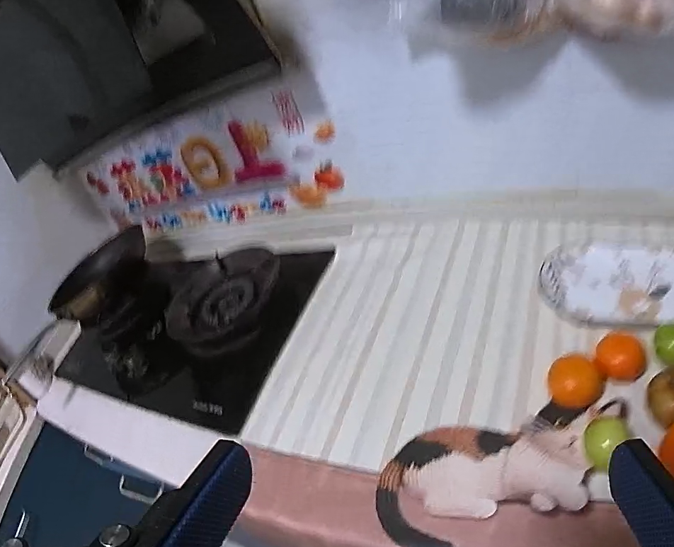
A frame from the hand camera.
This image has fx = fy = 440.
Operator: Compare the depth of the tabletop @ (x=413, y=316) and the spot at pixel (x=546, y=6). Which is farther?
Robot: tabletop @ (x=413, y=316)
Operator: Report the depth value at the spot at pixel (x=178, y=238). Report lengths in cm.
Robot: 101.3
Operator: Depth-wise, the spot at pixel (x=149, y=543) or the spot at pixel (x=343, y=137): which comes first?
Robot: spot at pixel (x=149, y=543)
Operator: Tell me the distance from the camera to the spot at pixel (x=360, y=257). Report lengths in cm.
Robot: 71.3
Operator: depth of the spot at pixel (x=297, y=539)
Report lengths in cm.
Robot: 40.1
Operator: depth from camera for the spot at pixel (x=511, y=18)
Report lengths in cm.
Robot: 40.9
